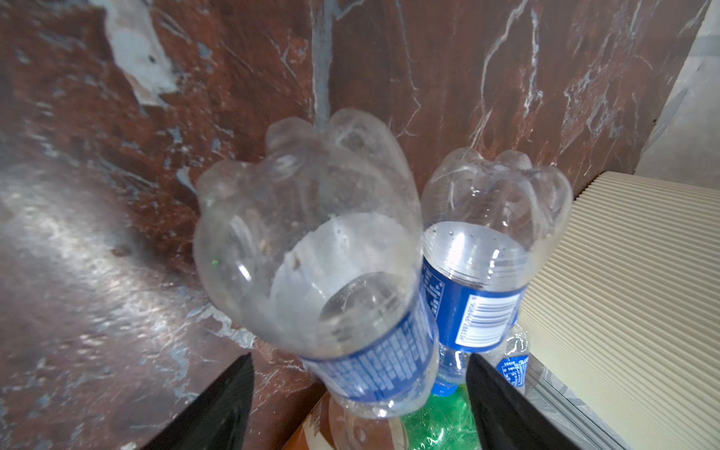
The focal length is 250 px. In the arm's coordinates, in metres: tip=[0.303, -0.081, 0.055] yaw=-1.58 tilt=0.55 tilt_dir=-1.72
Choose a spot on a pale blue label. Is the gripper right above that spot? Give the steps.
Pale blue label: pixel (373, 374)
Where the gripper would land: (356, 370)
Offset right in the picture ≈ 0.000 m
Offset up in the picture ≈ 0.012 m
Picture right, in the arm's axes = (cos(yaw), sin(yaw)) = (cos(-1.58), sin(-1.58)) = (-0.009, -1.000)
Picture up, in the arm's axes = (-sin(yaw), cos(yaw)) = (1.000, -0.009)
Move = offset right * picture right + offset up * picture up = 0.000 * (-0.009, -1.000) + 0.012 * (1.000, -0.009) = (0.012, 0.000) m
Target = tip + move = (0.303, -0.081) + (0.012, 0.000) = (0.315, -0.081) m
Length of the move = sqrt(0.012^2 + 0.000^2) = 0.012 m
Lined up (within 0.02 m)? 0.012 < 0.02, so yes
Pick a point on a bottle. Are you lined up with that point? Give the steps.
Bottle: pixel (496, 207)
Where the gripper would land: (356, 370)
Offset right in the picture ≈ 0.064 m
Offset up in the picture ≈ 0.047 m
Picture right, in the arm's axes = (cos(yaw), sin(yaw)) = (cos(-1.58), sin(-1.58)) = (-0.009, -1.000)
Picture up, in the arm's axes = (-sin(yaw), cos(yaw)) = (1.000, -0.009)
Move = offset right * picture right + offset up * picture up = 0.064 * (-0.009, -1.000) + 0.047 * (1.000, -0.009) = (0.046, -0.064) m
Target = tip + move = (0.303, -0.081) + (0.046, -0.064) = (0.349, -0.145) m
Length of the move = sqrt(0.046^2 + (-0.064)^2) = 0.079 m
Lined up (within 0.02 m)? 0.079 >= 0.02, so no
